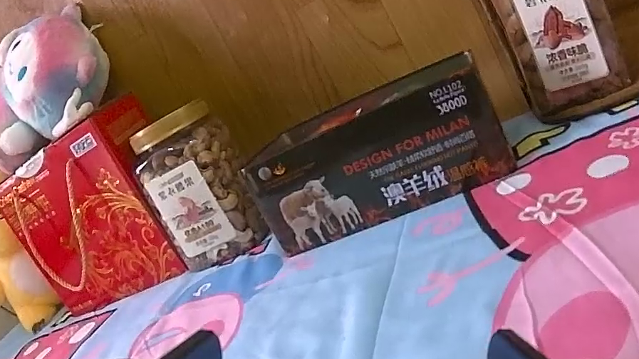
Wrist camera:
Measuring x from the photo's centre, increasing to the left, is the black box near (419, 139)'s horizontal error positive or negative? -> negative
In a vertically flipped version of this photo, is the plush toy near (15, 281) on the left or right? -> left
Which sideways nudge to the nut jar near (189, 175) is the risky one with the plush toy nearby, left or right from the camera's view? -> left
